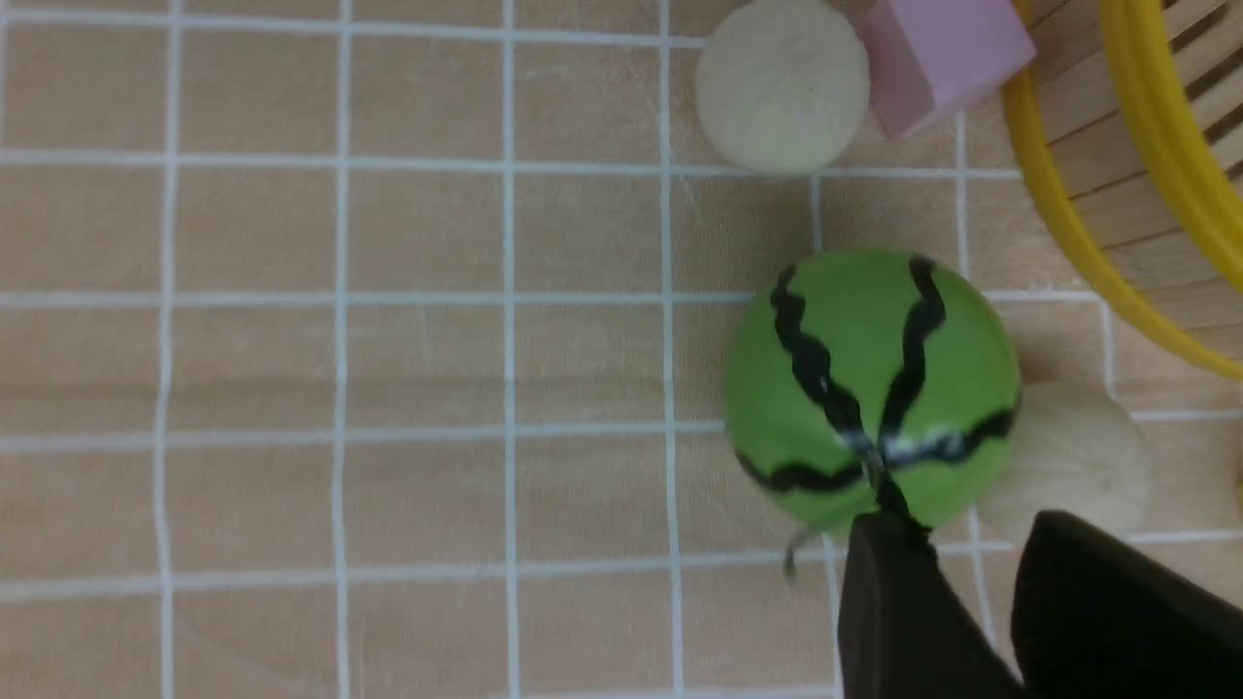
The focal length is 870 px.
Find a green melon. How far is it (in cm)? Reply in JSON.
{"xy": [874, 365], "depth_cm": 20.0}
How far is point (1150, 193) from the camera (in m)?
0.240
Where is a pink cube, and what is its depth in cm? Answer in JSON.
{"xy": [952, 47], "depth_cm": 24.5}
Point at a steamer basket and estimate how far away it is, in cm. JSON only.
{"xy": [1124, 100], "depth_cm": 23.2}
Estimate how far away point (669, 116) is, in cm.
27.1
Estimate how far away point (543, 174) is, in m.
0.266
